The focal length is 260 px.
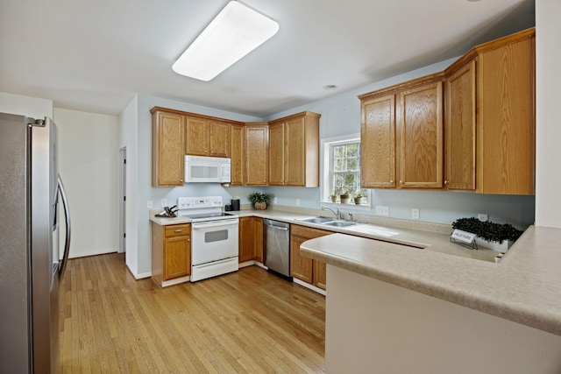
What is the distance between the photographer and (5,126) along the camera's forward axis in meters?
1.22

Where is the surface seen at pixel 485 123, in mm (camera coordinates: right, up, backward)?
(1504, 464, -1929)

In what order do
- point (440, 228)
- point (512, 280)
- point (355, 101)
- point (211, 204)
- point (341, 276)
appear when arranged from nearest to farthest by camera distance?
1. point (512, 280)
2. point (341, 276)
3. point (440, 228)
4. point (355, 101)
5. point (211, 204)

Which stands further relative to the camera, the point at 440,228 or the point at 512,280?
the point at 440,228

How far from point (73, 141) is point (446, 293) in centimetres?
574

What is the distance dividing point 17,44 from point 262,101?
9.00 feet

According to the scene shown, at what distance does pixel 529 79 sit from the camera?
172 cm

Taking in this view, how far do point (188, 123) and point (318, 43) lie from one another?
2.37 m

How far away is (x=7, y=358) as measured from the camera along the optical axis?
1.23 metres

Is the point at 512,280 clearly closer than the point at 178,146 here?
Yes

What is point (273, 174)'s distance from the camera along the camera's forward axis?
4547 millimetres

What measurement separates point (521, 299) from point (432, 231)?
97.7 inches

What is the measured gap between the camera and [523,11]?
75.2 inches

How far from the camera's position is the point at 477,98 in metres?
1.99

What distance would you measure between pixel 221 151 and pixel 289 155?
1138mm

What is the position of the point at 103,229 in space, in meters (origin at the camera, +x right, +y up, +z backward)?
(-3.32, -0.79, -4.93)

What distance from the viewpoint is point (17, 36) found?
88.5 inches

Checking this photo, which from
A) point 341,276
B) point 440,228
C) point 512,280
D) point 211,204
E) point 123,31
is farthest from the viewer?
point 211,204

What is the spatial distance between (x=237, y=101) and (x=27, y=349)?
11.9 feet

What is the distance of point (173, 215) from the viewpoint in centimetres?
379

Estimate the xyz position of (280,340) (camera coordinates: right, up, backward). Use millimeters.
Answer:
(-4, -1372, -2348)

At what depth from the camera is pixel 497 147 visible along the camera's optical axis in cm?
187

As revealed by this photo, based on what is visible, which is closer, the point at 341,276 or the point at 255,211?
the point at 341,276
